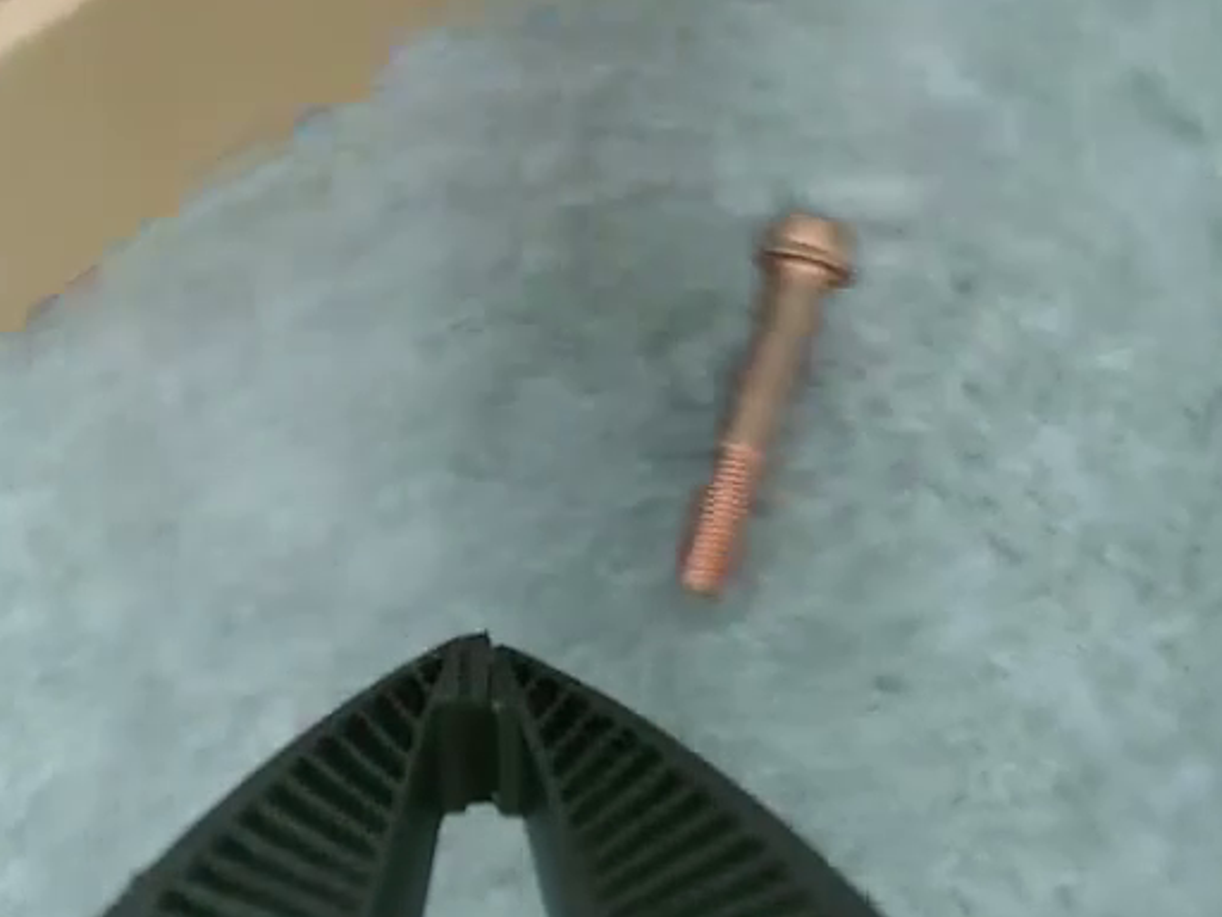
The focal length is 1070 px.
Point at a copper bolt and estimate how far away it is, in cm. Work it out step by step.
Location: (807, 251)
Edge pixels: (696, 590), (820, 218)
Size in the image = √((820 - 696)² + (590 - 218)²) = 392 px
True size ≈ 7.5 cm
Distance from the camera = focal length · true size / size in the image = 1070 · 7.5 / 392 = 20.5 cm
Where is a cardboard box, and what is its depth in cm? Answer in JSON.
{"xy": [22, 84], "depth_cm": 16.8}
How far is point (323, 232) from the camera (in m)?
0.225
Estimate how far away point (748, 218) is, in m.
0.223
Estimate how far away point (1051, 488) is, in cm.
21.5
